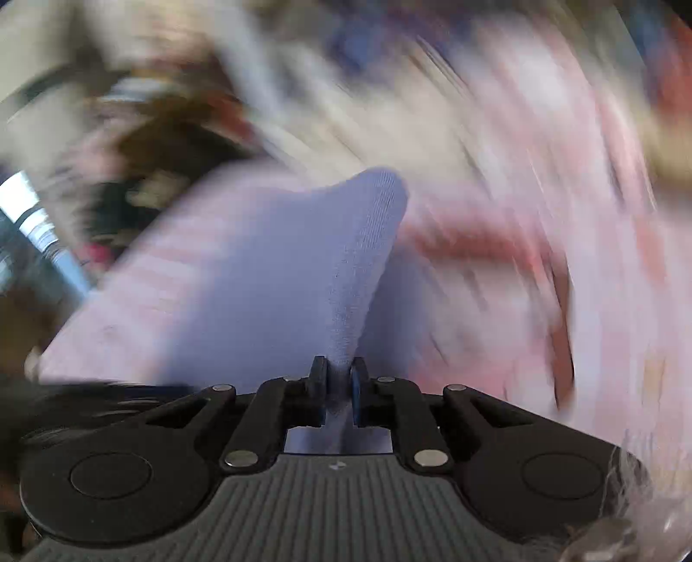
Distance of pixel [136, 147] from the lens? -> Around 563 mm
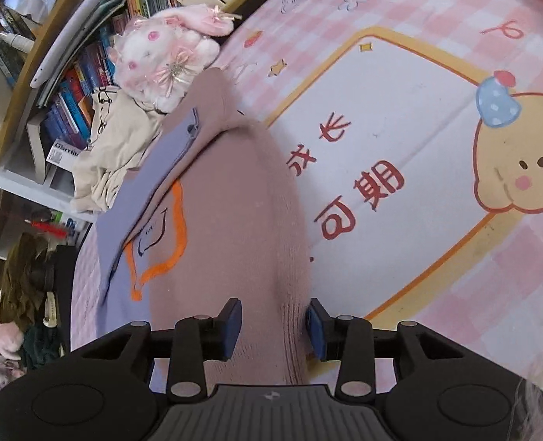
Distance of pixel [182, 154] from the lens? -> Around 320 mm
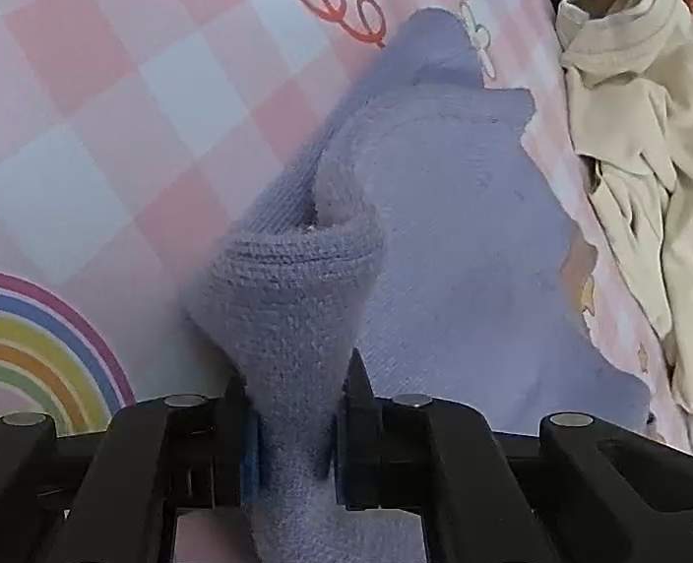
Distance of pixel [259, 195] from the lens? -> Around 187 mm
